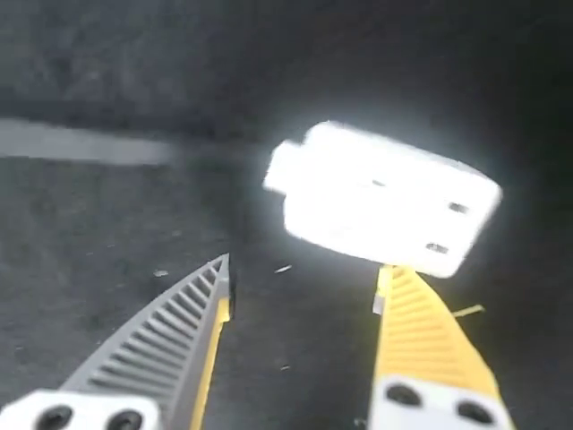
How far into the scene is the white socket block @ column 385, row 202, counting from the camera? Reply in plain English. Looking through the camera, the white socket block @ column 385, row 202 is about 0.117 m away.
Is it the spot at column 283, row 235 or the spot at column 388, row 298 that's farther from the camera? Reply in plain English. Checking the spot at column 283, row 235 against the spot at column 388, row 298, the farther from the camera turns out to be the spot at column 283, row 235.
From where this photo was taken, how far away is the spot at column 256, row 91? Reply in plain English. From the lens, the spot at column 256, row 91 is about 0.112 m away.
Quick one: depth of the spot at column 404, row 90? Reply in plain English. Judging by eye, the spot at column 404, row 90 is 0.112 m from the camera.
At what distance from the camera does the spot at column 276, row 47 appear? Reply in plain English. The camera sees the spot at column 276, row 47 at a depth of 0.107 m.
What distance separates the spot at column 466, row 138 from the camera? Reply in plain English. In this image, the depth of the spot at column 466, row 138 is roughly 0.118 m.
